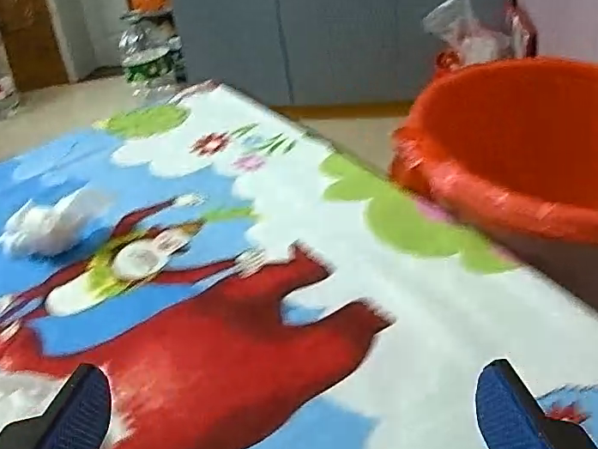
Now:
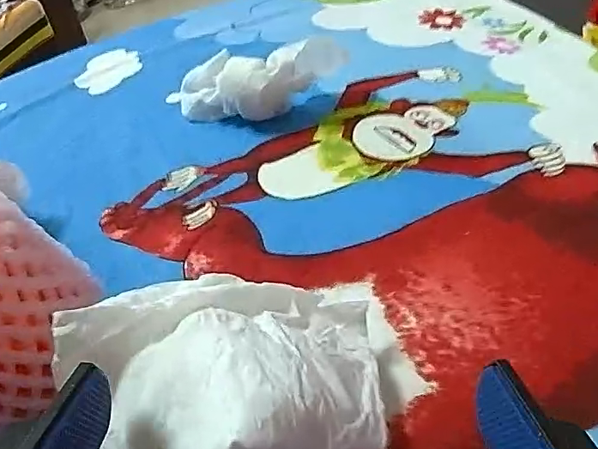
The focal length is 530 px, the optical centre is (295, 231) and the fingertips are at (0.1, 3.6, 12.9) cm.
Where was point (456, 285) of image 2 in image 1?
[156, 366]
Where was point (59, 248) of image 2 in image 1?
out of view
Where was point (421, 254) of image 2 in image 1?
[139, 346]
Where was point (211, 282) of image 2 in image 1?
out of view
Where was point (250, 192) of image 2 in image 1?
[41, 312]
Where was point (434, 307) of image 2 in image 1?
[139, 383]
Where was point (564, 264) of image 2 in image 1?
[236, 344]
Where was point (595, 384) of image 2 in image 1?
[237, 427]
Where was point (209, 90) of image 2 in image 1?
[19, 234]
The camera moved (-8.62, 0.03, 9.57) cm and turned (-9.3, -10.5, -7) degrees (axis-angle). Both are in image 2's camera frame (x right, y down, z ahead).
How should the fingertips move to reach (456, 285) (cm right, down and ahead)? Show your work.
In image 1: (156, 366)
Lens distortion: too large to triangulate
Depth ~ 18.5 cm
Right of the camera ~ 5.9 cm
Down from the camera ~ 2.0 cm
From the fingertips = (right, down, depth) - fingertips = (5.9, 2.0, 18.5) - (0.1, 3.6, 12.9) = (5.8, -1.6, 5.6) cm
Between the fingers? no
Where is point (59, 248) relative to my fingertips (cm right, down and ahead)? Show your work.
In image 1: out of view, so can't triangulate
Depth ~ 15.9 cm
Right of the camera ~ -7.6 cm
Down from the camera ~ 0.6 cm
From the fingertips = (right, down, depth) - fingertips = (-7.6, 0.6, 15.9) - (0.1, 3.6, 12.9) = (-7.7, -3.0, 3.0) cm
Between the fingers? no
